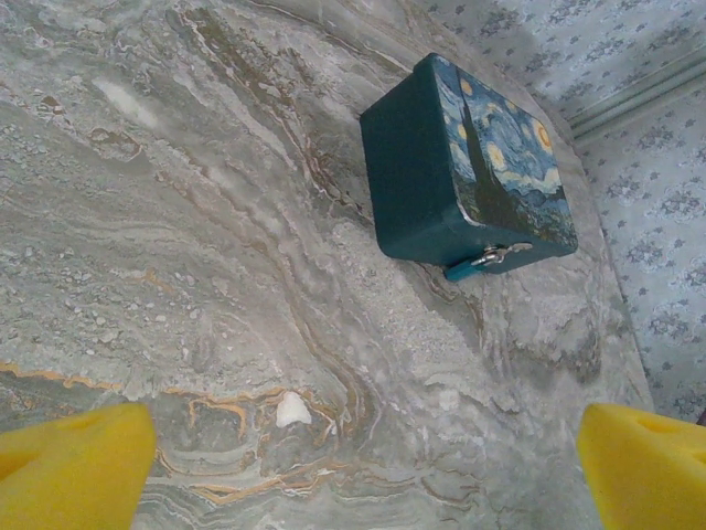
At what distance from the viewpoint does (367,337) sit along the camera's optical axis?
0.920ft

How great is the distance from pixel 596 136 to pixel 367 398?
2.313 ft

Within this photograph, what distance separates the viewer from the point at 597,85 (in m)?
0.674

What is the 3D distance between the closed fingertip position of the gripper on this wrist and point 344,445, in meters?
0.167

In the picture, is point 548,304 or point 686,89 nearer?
point 548,304

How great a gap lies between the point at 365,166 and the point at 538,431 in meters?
0.276

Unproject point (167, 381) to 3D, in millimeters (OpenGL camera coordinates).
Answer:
(-82, -52, -192)

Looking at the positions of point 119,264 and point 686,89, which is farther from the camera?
point 686,89

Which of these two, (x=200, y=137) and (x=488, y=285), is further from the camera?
(x=488, y=285)

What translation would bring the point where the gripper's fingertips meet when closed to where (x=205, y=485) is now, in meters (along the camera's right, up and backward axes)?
(-0.066, -0.063, -0.097)

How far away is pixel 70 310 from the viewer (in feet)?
0.573

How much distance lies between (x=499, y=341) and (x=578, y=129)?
552mm

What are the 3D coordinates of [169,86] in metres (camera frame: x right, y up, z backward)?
(-0.099, 0.097, -0.234)

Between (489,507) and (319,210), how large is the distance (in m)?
0.244

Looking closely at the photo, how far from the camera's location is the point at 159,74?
9.16 inches

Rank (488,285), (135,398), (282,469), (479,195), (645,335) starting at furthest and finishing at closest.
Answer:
(645,335) → (488,285) → (479,195) → (282,469) → (135,398)

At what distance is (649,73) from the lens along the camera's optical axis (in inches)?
26.12

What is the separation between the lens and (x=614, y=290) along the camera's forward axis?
2.043ft

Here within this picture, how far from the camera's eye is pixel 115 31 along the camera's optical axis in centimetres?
22.2

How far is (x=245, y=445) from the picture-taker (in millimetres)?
207

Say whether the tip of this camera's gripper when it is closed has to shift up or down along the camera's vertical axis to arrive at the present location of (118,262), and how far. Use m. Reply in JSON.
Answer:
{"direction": "up", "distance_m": 0.036}

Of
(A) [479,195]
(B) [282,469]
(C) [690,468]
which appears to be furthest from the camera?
(A) [479,195]

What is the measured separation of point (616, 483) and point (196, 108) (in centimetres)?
24.7

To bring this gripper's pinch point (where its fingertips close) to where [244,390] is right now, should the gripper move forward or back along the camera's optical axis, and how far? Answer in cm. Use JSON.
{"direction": "forward", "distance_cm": 12.2}

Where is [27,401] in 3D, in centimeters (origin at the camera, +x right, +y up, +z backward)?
(-11.9, -5.0, -15.8)

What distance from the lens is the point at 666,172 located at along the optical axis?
0.663m

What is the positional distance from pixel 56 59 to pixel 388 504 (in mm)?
290
